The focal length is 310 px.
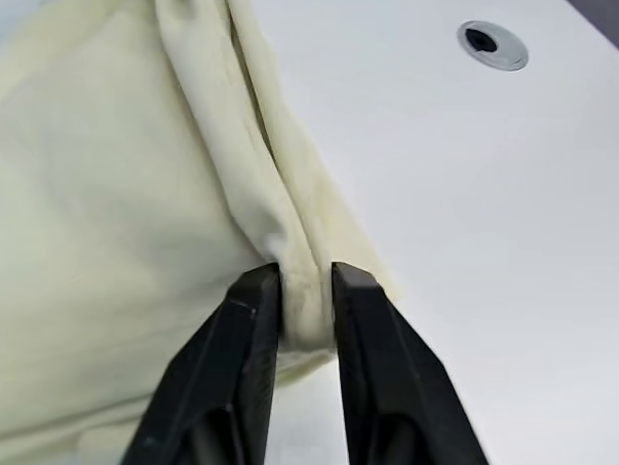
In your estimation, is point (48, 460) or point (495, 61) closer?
point (48, 460)

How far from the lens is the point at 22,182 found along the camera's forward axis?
133 mm

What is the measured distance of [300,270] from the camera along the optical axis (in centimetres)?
9.1

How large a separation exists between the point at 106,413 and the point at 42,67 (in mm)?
175

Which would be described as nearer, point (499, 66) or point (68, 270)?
point (68, 270)

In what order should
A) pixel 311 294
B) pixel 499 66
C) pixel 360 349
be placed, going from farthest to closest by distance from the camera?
pixel 499 66 > pixel 311 294 > pixel 360 349

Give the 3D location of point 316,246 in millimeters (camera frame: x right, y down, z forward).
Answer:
(2, 5, 102)

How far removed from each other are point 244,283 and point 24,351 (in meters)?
0.094

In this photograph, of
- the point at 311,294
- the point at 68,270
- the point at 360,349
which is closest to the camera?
the point at 360,349

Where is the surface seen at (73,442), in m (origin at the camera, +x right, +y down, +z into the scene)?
(-0.078, 0.070, 0.099)

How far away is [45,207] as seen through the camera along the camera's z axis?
128mm

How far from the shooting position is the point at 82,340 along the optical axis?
0.110m

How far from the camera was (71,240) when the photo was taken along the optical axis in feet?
0.404

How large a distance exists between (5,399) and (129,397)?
4.1 cm

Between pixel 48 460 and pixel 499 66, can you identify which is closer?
pixel 48 460

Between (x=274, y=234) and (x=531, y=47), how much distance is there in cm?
29.9

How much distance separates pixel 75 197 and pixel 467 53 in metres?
0.274

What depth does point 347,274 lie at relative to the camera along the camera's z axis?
0.258 ft

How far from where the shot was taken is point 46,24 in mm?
179

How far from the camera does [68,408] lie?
102mm

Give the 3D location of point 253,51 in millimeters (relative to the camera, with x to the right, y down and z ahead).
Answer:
(-26, -84, 151)

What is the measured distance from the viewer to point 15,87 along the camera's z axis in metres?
0.158
